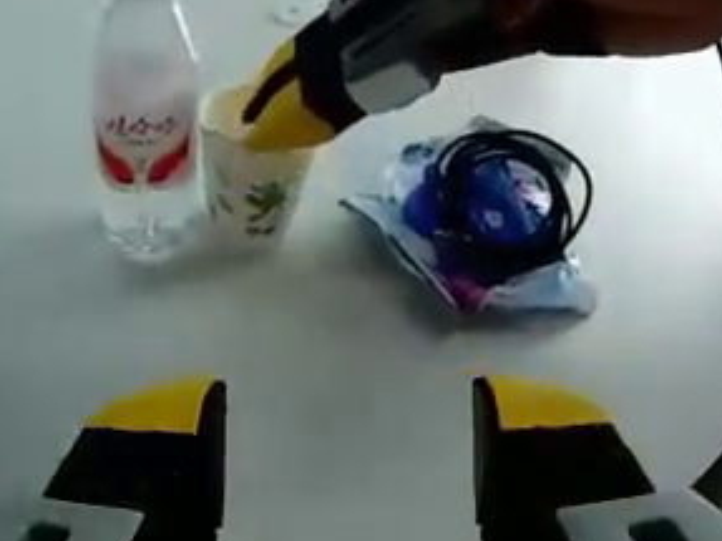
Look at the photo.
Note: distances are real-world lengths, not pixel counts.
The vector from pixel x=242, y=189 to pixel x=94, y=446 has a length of 0.209 m.
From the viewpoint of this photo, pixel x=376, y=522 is 0.226 m away.
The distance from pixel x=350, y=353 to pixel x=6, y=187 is 0.243 m.
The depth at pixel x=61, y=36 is 0.417 m.
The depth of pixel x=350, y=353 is 0.285 m.
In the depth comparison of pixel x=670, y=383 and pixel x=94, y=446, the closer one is pixel x=94, y=446.
